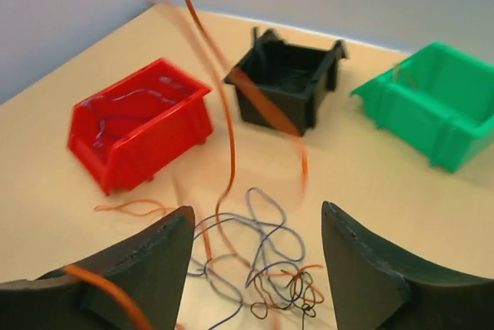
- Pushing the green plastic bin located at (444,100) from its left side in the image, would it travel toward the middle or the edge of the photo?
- the edge
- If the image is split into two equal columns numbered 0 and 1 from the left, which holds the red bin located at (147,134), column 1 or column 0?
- column 0
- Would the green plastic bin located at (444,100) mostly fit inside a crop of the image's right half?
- yes
